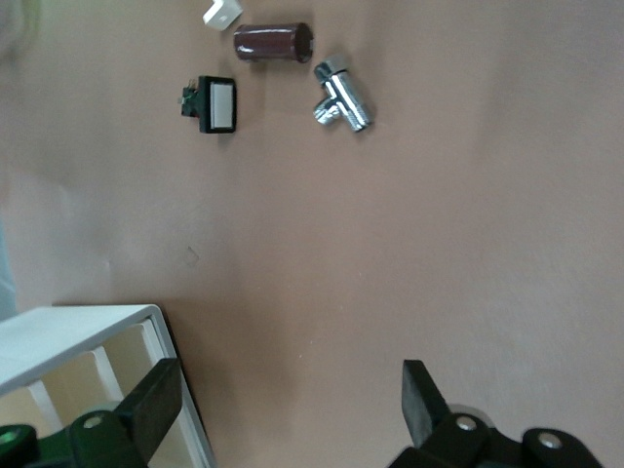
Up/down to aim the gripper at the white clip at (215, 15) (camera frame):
up
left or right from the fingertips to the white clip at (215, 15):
left
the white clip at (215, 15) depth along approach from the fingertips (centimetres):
17.5
